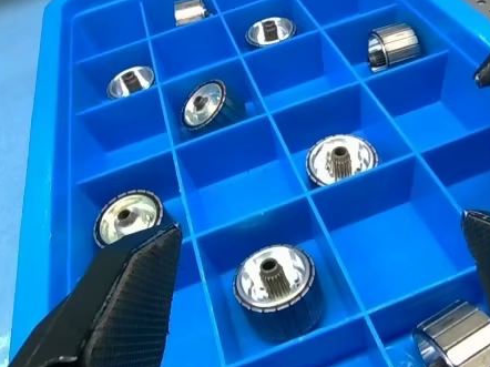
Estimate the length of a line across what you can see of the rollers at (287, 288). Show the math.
Real size ≈ 3.1 cm
Edges: (244, 310), (316, 274)
Size in pixels = √((316 − 244)² + (310 − 274)²) = 80 px
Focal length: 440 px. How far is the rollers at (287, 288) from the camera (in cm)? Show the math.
Distance from the camera = focal length × real size ÷ size in pixels = 440 × 3.1 ÷ 80 = 17.1 cm
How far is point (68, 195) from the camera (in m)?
0.196
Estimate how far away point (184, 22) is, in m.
0.304
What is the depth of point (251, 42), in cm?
27.9
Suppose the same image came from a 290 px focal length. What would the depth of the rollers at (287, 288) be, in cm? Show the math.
Distance from the camera = focal length × real size ÷ size in pixels = 290 × 3.1 ÷ 80 = 11.2 cm
